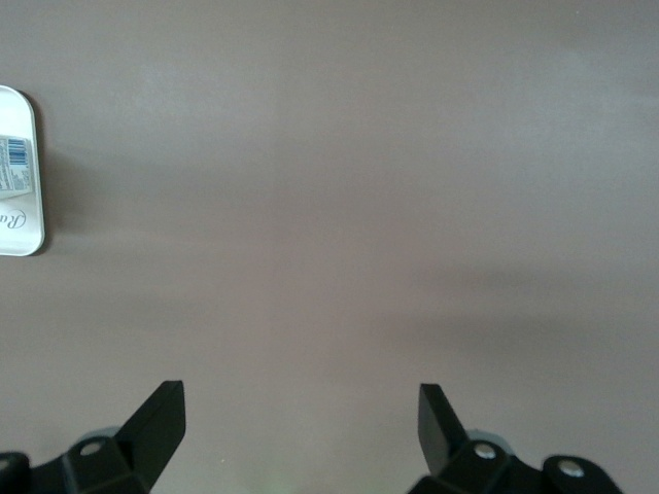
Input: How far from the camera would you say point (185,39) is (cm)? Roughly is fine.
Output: Somewhere near 49 centimetres.
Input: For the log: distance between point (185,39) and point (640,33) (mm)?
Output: About 553 millimetres.
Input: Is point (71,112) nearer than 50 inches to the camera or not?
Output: Yes
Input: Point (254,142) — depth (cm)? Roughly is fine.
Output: Around 51 centimetres.
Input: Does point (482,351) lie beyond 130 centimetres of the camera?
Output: No
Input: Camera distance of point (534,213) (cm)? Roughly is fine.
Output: Looks like 52 centimetres.
